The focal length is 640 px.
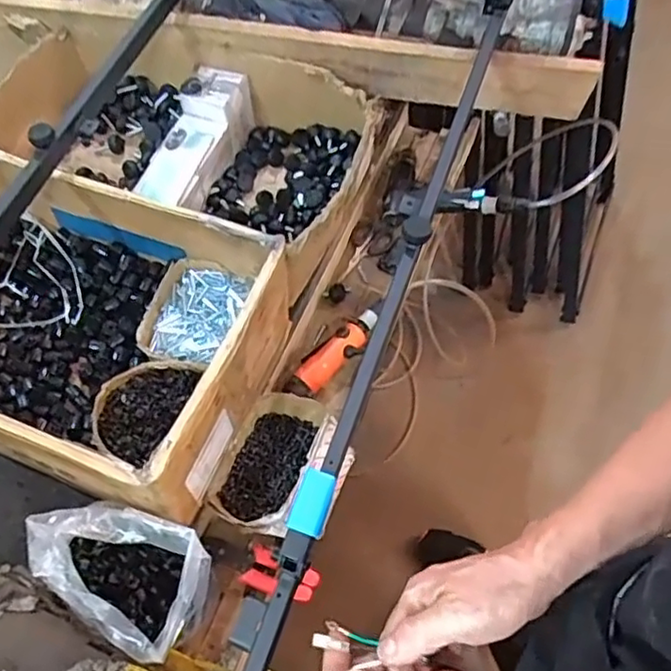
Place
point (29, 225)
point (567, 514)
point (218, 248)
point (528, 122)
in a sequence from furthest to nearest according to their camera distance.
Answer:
point (528, 122) → point (29, 225) → point (218, 248) → point (567, 514)

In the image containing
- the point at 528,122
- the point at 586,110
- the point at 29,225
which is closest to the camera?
the point at 29,225

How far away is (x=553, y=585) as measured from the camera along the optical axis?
45.5 cm

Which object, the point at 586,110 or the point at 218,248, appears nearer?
the point at 218,248

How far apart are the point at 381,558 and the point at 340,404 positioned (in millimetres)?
606

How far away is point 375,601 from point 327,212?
88.9 cm

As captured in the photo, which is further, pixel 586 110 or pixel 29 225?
pixel 586 110

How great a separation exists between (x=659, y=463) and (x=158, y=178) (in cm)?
85.1

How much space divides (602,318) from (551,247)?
0.25m

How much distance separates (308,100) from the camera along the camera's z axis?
1.07 metres

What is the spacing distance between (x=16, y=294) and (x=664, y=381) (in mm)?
1582

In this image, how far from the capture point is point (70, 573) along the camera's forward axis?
1.949 ft

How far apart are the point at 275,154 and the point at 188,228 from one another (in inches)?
12.70

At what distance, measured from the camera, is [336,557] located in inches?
54.05

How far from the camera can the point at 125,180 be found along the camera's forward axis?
108.7 cm

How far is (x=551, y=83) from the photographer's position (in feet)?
3.31

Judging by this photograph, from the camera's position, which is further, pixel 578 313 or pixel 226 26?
pixel 578 313

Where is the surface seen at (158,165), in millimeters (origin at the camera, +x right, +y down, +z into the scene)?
(-287, -274, 1036)

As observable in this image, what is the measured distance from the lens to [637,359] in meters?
1.76

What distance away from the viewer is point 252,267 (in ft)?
2.80

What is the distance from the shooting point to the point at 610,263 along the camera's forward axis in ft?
5.71

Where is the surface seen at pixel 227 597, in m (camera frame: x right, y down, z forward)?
(-0.135, 0.326, 0.771)

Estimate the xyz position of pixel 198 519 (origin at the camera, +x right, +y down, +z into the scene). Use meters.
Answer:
(-0.174, 0.234, 0.788)
